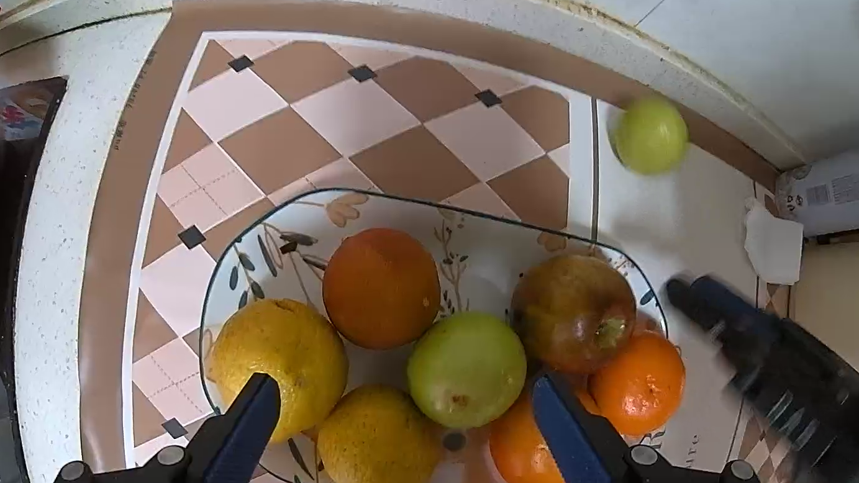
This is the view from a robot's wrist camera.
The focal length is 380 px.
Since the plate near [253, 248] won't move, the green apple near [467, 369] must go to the left in the image to meet it.
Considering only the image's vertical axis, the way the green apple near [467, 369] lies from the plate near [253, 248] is down.
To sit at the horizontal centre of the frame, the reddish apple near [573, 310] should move left.
